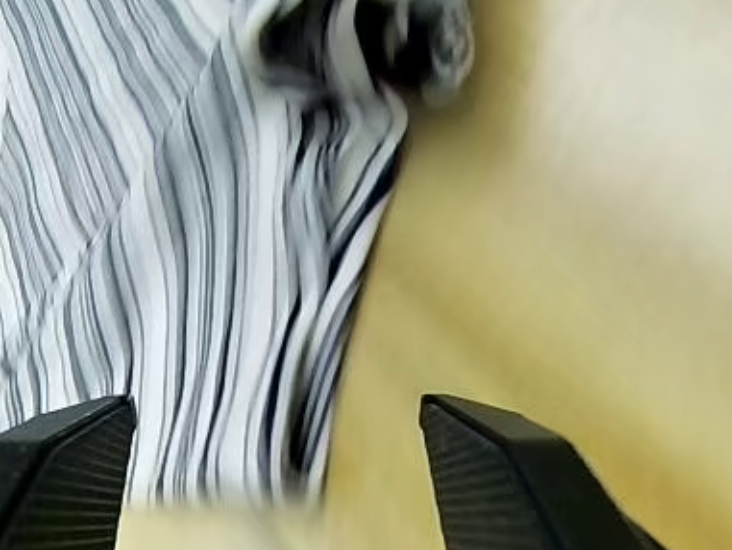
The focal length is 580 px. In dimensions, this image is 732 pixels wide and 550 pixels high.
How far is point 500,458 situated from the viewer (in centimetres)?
7.2

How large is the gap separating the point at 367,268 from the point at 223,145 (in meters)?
0.050

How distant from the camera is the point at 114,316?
0.174 meters

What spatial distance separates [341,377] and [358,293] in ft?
0.065

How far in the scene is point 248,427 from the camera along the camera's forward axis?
14.0 cm

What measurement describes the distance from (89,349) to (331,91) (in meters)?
0.111

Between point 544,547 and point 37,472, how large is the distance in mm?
56

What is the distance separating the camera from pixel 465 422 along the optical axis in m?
0.090

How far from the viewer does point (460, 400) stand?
10.7 cm

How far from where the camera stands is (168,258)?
0.162m

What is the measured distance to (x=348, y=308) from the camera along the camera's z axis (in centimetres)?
13.5

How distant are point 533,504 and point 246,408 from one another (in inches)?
3.58

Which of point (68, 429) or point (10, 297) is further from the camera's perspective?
point (10, 297)

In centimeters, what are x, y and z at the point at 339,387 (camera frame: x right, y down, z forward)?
(-0.6, 2.6, 13.4)

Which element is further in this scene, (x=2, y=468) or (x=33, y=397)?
(x=33, y=397)

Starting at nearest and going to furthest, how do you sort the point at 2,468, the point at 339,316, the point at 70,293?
1. the point at 2,468
2. the point at 339,316
3. the point at 70,293

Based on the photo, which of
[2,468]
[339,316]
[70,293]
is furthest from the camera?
[70,293]

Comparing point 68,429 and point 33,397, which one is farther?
point 33,397

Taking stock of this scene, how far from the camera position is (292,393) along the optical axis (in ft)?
0.447

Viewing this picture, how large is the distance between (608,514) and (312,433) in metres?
0.081

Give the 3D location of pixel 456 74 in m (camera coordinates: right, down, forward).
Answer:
(0.017, -0.039, 0.127)

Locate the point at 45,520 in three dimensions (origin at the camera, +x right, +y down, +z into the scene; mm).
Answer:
(-37, 28, 60)

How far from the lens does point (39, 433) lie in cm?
6.8
